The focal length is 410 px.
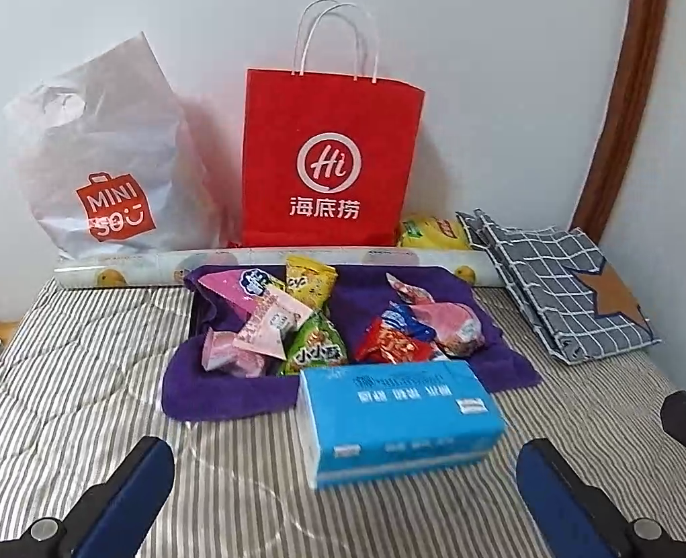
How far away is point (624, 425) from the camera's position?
0.38 m

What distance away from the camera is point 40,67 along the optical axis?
1.437 ft

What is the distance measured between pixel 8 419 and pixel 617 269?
3.259 ft

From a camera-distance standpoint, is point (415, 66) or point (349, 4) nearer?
point (349, 4)

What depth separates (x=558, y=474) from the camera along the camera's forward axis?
0.08m

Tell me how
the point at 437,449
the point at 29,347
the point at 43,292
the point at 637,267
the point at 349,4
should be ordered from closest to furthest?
the point at 437,449 < the point at 29,347 < the point at 43,292 < the point at 349,4 < the point at 637,267

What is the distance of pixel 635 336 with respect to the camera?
51.3 cm

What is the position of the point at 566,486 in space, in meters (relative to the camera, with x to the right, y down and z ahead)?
(0.052, 0.047, 0.077)

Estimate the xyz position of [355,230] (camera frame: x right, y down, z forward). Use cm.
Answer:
(1.7, -7.0, 58.9)

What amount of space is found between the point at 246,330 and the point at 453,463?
0.23 m

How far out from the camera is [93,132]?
1.246ft

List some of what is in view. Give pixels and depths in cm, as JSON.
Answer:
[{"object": "blue tissue pack", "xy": [400, 421], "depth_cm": 28.9}, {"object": "rolled sheet", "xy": [138, 267], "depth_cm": 47.9}, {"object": "folded checked cloth", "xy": [554, 287], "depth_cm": 58.2}, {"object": "red paper bag", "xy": [332, 159], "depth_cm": 53.4}, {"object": "purple towel", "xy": [232, 394], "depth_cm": 33.1}, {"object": "white plastic bag", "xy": [104, 166], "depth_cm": 42.2}]

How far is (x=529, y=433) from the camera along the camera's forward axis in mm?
363

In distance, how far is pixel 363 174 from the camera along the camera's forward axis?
1.805 ft

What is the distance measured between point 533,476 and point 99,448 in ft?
1.10

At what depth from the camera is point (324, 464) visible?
0.27 meters

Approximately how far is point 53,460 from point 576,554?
37.1cm

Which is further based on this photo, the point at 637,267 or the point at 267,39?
the point at 637,267
